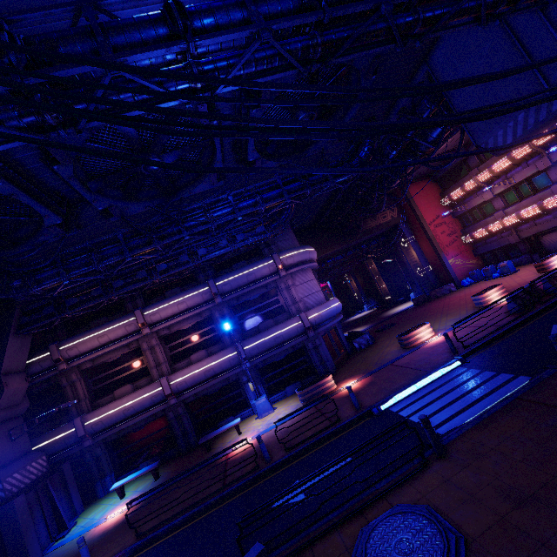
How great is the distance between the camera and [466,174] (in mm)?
28219

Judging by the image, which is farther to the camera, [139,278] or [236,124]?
[139,278]

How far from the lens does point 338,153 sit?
1725cm

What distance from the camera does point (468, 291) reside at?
2556 centimetres

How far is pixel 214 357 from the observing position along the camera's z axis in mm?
18031

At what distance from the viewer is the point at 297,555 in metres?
6.34

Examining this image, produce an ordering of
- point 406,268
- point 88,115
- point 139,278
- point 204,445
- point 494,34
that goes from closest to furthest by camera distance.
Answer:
point 88,115, point 494,34, point 139,278, point 204,445, point 406,268

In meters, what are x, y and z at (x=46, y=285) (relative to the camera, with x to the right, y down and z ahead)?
(-9.17, 0.26, 11.01)

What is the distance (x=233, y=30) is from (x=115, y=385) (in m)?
19.9

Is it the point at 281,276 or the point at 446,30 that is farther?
the point at 281,276

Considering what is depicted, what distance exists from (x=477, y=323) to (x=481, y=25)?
47.3 ft

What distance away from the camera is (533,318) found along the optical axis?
45.1ft

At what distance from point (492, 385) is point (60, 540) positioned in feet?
64.8

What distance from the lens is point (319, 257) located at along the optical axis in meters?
30.9

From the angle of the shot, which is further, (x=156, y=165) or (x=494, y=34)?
(x=494, y=34)

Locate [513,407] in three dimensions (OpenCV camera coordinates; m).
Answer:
(6.64, 3.66, 7.89)

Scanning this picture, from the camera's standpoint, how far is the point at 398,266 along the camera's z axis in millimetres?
36969

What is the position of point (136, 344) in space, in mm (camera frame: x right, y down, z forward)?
(-9357, 4321, 18312)

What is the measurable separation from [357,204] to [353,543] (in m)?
22.9

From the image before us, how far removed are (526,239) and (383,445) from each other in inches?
1039

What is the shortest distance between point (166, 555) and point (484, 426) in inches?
407

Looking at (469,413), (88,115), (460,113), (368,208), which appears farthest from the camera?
(368,208)

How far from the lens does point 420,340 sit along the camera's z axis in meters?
17.3
